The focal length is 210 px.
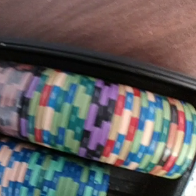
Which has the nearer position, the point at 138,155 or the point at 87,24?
the point at 138,155

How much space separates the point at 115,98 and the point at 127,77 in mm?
20

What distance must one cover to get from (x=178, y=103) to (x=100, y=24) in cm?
6.7

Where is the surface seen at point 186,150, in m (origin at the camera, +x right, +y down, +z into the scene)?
(0.039, 0.021, 0.085)

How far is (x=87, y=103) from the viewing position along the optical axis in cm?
8.7

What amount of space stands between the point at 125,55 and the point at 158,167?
0.069m

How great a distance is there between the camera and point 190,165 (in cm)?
9.3

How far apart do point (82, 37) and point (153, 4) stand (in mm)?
51

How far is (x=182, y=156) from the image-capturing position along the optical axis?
0.085m

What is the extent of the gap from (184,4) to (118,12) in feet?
0.146

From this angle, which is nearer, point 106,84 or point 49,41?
point 106,84

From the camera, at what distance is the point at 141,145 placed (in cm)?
8.6

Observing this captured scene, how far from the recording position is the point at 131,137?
8.6 cm

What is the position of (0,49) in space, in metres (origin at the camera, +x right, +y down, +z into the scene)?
(-0.053, -0.028, 0.107)

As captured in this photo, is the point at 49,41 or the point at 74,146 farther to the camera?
the point at 49,41

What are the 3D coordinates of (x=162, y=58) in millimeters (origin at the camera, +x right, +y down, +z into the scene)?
(40, -25, 126)

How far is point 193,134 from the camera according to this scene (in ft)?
0.280

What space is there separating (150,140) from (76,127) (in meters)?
0.032

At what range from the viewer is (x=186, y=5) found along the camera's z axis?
121 millimetres

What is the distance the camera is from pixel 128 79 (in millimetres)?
105

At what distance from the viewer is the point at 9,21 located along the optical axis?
130mm
